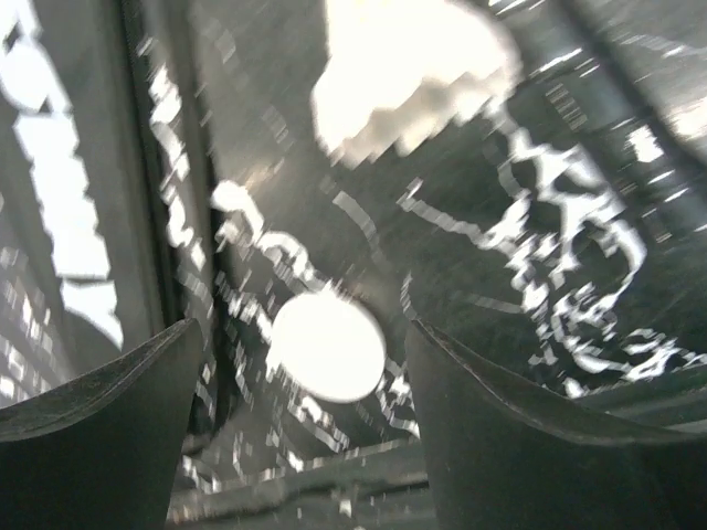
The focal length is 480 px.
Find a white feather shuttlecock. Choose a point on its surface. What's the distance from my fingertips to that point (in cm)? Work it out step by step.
Where the fingertips would meet: pixel (302, 334), depth ≈ 14.9 cm
White feather shuttlecock: pixel (425, 61), depth ≈ 18.5 cm
Ahead = object depth - fingertip depth = 18.5 - 14.9 = 3.6 cm
Right of the fingertips ≈ 4.8 cm
Down from the fingertips ≈ -10.1 cm
Straight-line distance = sqrt(ahead^2 + right^2 + down^2) = sqrt(3.6^2 + 4.8^2 + (-10.1)^2) = 11.7 cm
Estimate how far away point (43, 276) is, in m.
0.350
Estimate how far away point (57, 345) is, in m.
0.402
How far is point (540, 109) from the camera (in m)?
0.175
